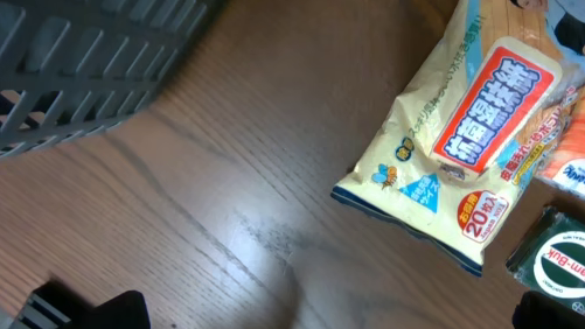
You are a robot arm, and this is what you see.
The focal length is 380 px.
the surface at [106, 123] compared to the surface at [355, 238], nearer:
The surface at [106, 123]
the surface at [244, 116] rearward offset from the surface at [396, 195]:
0.051 m
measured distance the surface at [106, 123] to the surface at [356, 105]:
0.183 m
